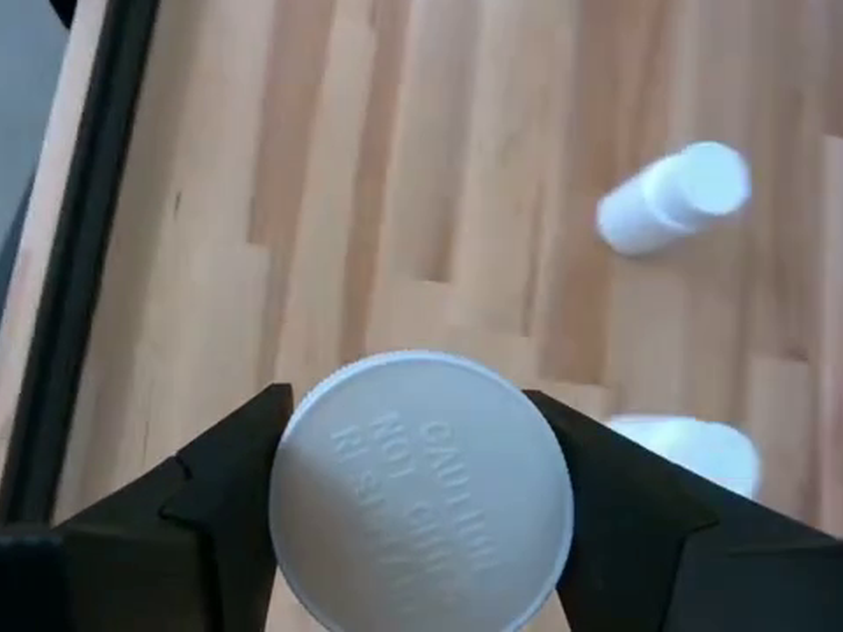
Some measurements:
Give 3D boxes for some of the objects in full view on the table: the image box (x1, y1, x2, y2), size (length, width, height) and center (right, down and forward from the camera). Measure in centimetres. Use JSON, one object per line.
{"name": "white plastic object", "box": [597, 142, 752, 255], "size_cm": [4.0, 3.7, 7.0], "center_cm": [12.3, -5.6, 30.6]}

